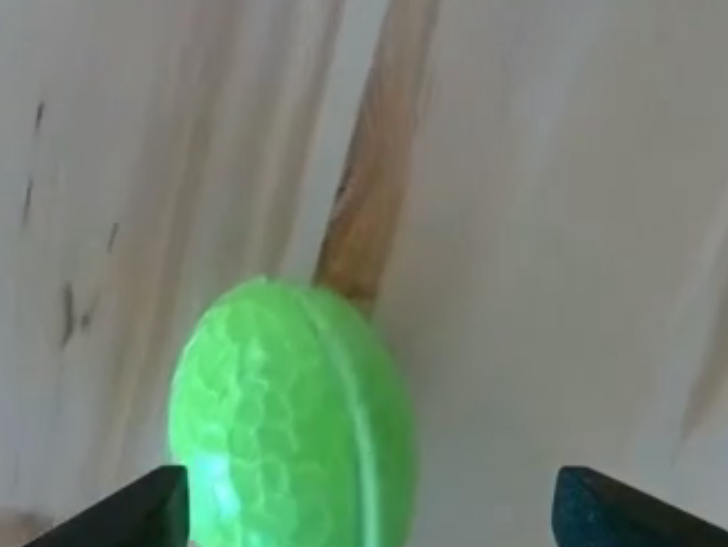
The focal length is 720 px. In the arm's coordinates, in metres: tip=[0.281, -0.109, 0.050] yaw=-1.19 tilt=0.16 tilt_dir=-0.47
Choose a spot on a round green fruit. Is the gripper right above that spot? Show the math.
Round green fruit: pixel (290, 466)
Where the gripper would land: (366, 456)
Gap right in the image: about -0.014 m
Gap up in the image: about -0.001 m
Image right, in the arm's axes = (cos(yaw), sin(yaw)) = (cos(-1.19), sin(-1.19)) = (0.372, -0.928)
Image up, in the arm's axes = (-sin(yaw), cos(yaw)) = (0.928, 0.372)
Move = gap right * image right + gap up * image up = -0.014 * (0.372, -0.928) + (-0.001) * (0.928, 0.372) = (-0.006, 0.013) m
Goal = tip + move = (0.281, -0.109) + (-0.006, 0.013) = (0.275, -0.096) m
Length of the move = sqrt((-0.006)^2 + 0.013^2) = 0.014 m
Lined up (within 0.02 m)? 0.014 < 0.02, so yes
